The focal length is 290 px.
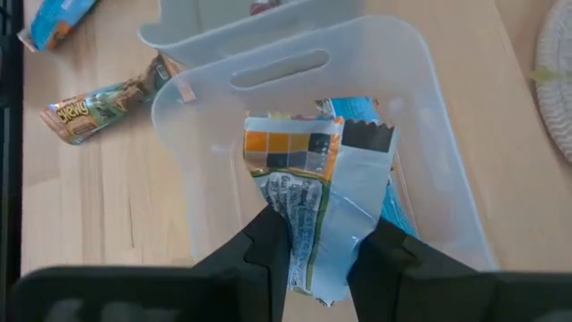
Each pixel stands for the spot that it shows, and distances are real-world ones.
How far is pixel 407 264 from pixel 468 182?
15.0 cm

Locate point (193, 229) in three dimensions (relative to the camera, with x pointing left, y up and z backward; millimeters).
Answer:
(70, -51, -217)

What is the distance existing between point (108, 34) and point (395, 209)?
29.7 centimetres

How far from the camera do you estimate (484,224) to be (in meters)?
0.174

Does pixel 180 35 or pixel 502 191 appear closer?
pixel 502 191

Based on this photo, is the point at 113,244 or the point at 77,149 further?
the point at 77,149

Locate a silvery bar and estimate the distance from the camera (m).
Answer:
[303, 192], 0.075 m

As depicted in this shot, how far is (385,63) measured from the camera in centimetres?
20.1

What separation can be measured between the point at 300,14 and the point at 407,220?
13.6cm

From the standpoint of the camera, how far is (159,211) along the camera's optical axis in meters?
0.228

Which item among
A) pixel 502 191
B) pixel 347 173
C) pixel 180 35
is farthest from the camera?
pixel 180 35

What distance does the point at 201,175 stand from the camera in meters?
0.224

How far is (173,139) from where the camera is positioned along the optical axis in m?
0.229

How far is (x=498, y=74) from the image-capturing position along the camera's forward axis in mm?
188

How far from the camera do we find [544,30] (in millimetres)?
183

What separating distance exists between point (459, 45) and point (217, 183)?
7.76 inches

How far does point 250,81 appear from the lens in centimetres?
21.0

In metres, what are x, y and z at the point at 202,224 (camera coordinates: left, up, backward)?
(0.063, -0.048, -0.217)
